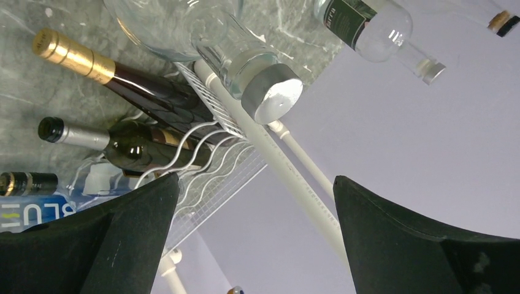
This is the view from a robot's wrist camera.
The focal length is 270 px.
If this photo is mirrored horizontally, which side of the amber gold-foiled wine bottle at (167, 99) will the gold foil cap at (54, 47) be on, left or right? Right
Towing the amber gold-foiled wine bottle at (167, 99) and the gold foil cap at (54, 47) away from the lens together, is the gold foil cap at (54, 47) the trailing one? Yes
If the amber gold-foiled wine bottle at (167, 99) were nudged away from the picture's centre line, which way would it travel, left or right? Left
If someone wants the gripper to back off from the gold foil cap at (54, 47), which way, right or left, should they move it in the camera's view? Right
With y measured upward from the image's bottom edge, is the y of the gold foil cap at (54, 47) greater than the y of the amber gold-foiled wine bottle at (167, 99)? Yes
